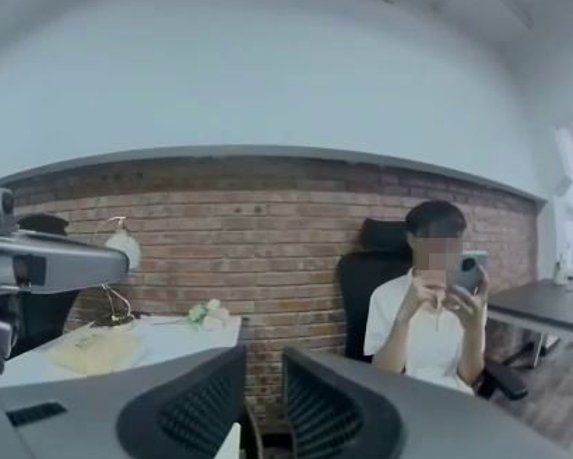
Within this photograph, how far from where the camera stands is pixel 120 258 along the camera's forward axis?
0.14m

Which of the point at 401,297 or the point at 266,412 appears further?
the point at 266,412

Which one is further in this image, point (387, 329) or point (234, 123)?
point (234, 123)

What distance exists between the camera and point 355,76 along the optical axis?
0.89 metres

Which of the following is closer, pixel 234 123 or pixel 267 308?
pixel 234 123

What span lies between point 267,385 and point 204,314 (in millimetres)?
490

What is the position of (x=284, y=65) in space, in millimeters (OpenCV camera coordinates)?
(2, -744, 826)

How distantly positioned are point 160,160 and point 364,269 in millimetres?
1009

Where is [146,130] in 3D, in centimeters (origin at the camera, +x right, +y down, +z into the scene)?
(-55.1, -40.5, 69.8)

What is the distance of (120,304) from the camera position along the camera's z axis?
710 mm

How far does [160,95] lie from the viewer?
0.72 meters

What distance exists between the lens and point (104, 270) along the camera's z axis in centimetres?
12.5

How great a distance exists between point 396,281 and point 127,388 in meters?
0.81

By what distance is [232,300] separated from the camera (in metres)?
0.83

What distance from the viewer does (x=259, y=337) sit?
833 millimetres

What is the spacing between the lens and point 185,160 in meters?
0.85

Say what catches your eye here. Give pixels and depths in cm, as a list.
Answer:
- brick wall (236,234): 85.8 cm

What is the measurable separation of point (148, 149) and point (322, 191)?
2.451 ft
